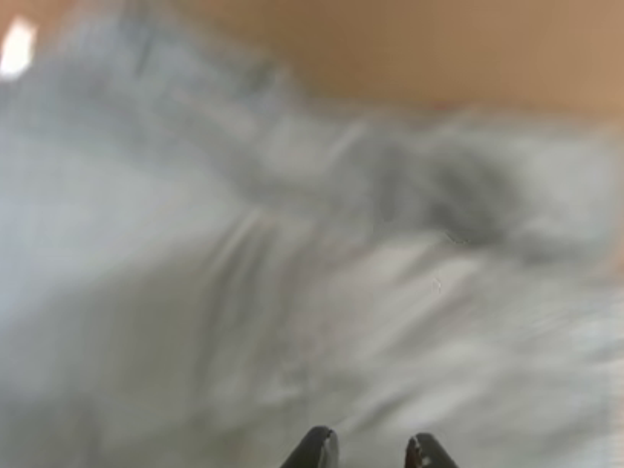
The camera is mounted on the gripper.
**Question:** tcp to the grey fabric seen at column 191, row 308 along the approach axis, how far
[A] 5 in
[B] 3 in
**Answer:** [A] 5 in

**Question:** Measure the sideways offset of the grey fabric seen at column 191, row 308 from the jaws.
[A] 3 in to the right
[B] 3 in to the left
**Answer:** [B] 3 in to the left

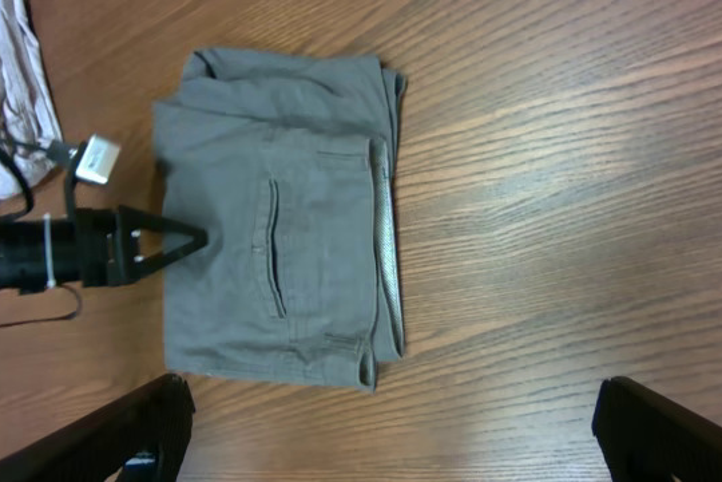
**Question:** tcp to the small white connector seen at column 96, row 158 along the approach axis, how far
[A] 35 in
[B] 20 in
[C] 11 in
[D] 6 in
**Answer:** [C] 11 in

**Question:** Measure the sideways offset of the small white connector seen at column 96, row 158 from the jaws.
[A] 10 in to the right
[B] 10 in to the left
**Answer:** [B] 10 in to the left

